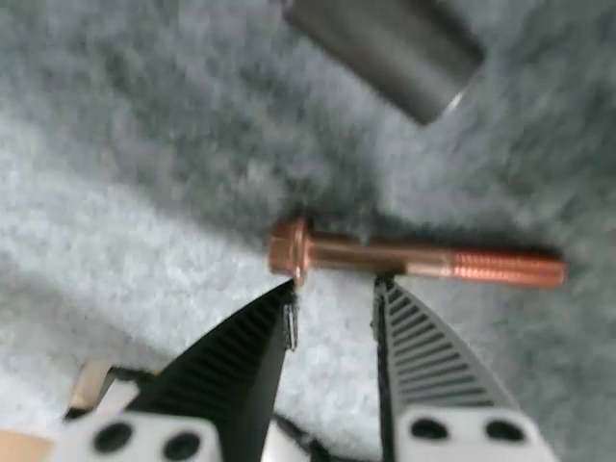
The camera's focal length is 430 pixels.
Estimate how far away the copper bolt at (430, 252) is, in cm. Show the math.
Actual span ≈ 7.4 cm
Opposite edges: (268, 248), (551, 255)
Span in pixels = √((551 - 268)² + (255 - 248)²) = 283 px
Distance from the camera = focal length × actual span / span in pixels = 430 × 7.4 / 283 = 11.2 cm
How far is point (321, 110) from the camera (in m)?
0.10
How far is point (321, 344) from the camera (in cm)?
15.3
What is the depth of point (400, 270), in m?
0.12
